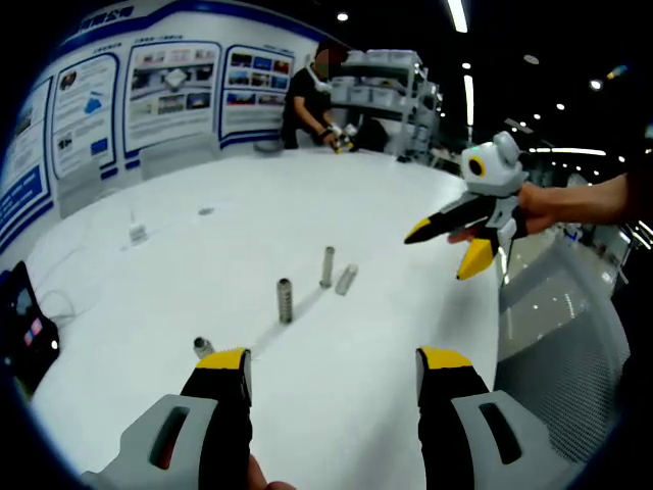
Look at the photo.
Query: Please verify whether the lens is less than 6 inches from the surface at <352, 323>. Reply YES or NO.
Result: NO
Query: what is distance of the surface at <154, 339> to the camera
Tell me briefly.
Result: Depth: 6.6 inches.
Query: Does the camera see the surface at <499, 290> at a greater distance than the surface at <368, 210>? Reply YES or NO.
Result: NO
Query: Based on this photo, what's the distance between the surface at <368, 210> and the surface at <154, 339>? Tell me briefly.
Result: Close to 19.7 inches.
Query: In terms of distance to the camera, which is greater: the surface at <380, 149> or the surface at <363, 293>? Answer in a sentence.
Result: The surface at <380, 149>, it's more distant.
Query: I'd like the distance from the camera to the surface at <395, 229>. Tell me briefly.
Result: Looks like 17.9 inches.
